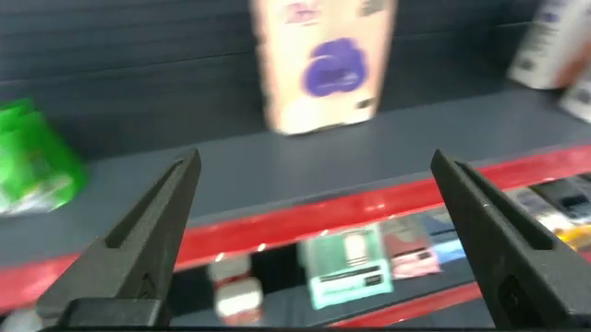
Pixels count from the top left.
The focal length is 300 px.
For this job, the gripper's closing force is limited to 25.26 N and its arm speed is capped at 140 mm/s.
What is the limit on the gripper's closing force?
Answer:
25.26 N
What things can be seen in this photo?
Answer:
Dark shelves with red edges, a pale pack with a purple mark, a shiny green package, some white packs, various small packages on a lower shelf, and two dark gripper fingers.
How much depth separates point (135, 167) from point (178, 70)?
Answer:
My estimate is 11.8 centimeters.
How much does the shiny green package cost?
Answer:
The photo doesn't show its price, so I can't tell.
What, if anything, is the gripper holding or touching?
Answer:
The gripper isn't holding anything; its fingers are open and empty.
